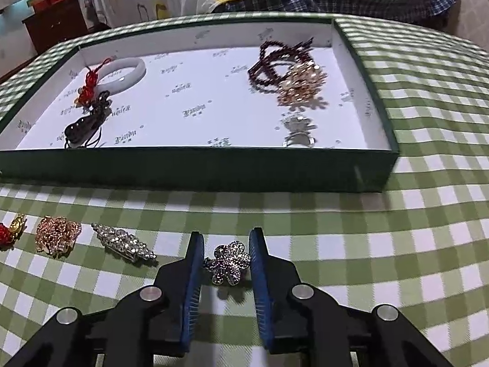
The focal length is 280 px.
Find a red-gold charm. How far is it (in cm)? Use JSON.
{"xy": [7, 231], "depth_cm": 15.3}
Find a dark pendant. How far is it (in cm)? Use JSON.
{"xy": [82, 130], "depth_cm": 21.4}
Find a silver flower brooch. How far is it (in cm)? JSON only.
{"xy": [228, 262], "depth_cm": 12.4}
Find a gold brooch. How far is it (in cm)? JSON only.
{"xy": [303, 82], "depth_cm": 20.6}
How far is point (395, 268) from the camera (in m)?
0.118
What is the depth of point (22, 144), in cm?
23.3
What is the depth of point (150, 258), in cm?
13.6
